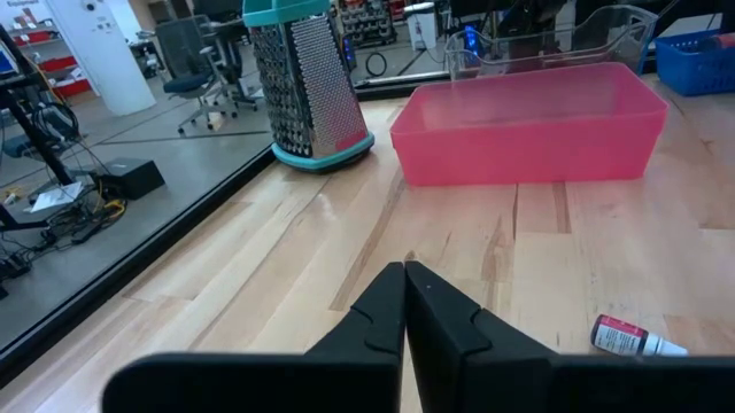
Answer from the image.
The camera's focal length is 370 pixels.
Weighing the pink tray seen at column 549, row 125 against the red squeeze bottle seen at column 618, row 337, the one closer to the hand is the red squeeze bottle.
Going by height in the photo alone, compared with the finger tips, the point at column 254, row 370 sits lower.
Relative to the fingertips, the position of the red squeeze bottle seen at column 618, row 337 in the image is lower.
